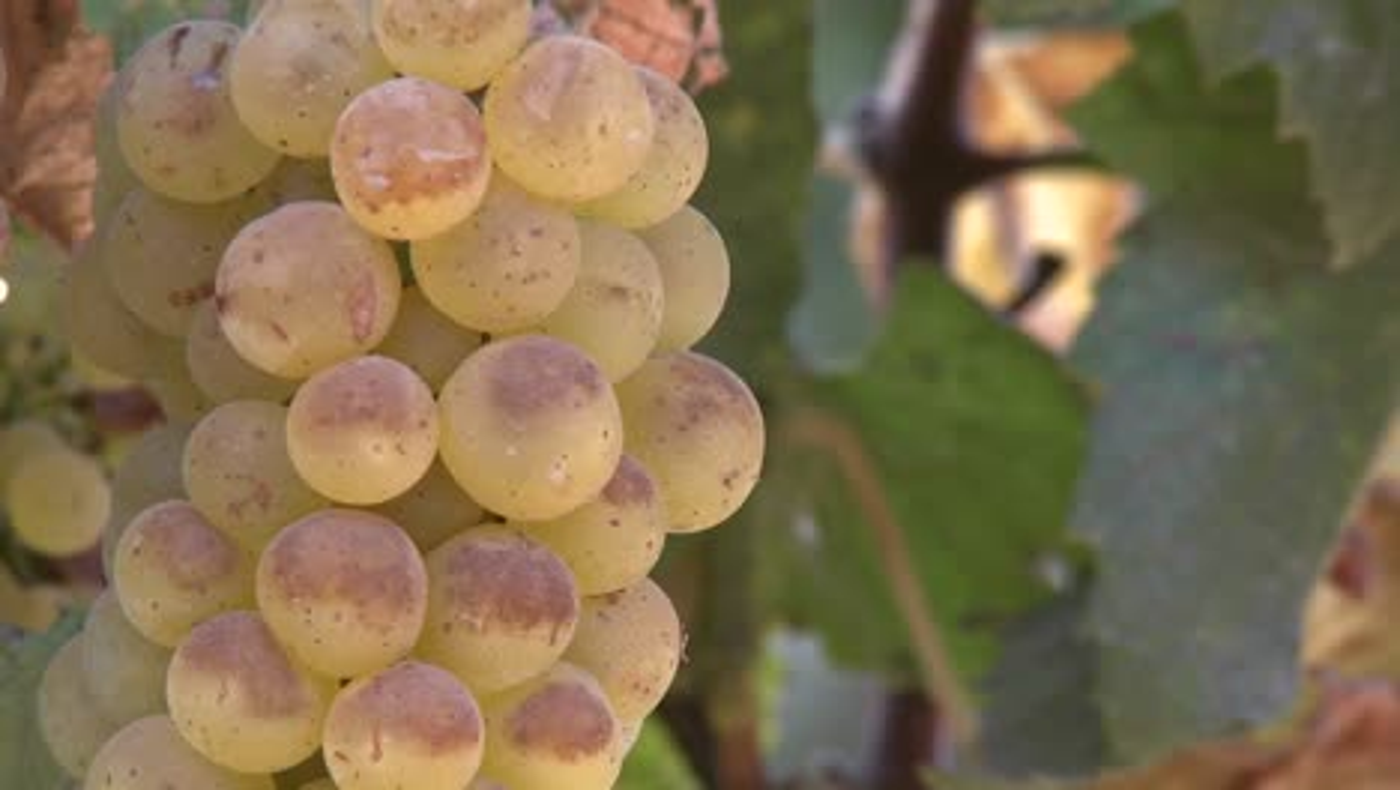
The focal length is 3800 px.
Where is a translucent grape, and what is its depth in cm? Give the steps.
Position in the image: (306, 288)
Endpoints: (219, 315), (396, 264)
Apparent size = sqrt((396 - 219)^2 + (315 - 264)^2) = 184 px
True size ≈ 1.4 cm
Distance from the camera = focal length * true size / apparent size = 3800 * 1.4 / 184 = 28.9 cm
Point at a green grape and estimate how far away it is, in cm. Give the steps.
Position in the image: (530, 426)
Endpoints: (468, 357), (593, 495)
Apparent size = sqrt((593 - 468)^2 + (495 - 357)^2) = 186 px
True size ≈ 1.4 cm
Distance from the camera = focal length * true size / apparent size = 3800 * 1.4 / 186 = 28.6 cm
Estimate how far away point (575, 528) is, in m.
0.300
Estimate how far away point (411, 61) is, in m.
0.294
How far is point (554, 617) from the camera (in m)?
0.292
